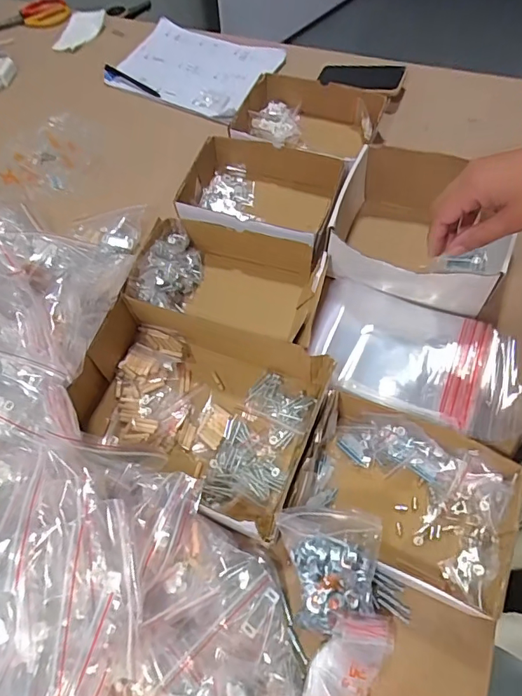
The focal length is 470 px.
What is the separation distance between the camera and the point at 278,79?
0.736m

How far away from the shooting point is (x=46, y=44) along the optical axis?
89.5 centimetres

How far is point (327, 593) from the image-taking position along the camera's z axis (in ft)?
1.404

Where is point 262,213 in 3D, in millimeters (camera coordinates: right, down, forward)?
(3, -210, 723)

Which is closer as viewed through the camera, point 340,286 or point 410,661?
point 410,661

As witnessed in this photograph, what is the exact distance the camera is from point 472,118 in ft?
2.628

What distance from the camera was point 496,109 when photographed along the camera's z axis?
0.818 metres

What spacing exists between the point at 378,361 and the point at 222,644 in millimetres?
345

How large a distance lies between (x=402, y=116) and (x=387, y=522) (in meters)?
0.650

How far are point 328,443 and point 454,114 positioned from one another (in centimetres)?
62.0

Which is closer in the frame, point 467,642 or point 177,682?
point 177,682

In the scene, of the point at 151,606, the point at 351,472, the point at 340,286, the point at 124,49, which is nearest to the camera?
the point at 151,606

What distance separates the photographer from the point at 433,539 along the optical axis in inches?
19.83

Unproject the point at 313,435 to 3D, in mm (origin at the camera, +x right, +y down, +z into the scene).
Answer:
(55, 93, 499)

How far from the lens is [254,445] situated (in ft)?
1.796

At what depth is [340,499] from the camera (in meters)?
0.525

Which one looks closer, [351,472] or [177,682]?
[177,682]

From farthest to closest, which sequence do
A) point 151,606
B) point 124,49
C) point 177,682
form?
point 124,49 > point 151,606 > point 177,682

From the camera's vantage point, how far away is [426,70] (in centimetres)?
78.5

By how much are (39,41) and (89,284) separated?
0.627 meters

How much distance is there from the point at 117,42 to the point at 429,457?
92.9 centimetres

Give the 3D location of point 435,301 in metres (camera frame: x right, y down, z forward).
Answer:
(0.222, -0.059, 0.600)

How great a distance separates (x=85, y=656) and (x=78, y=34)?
1.056 meters
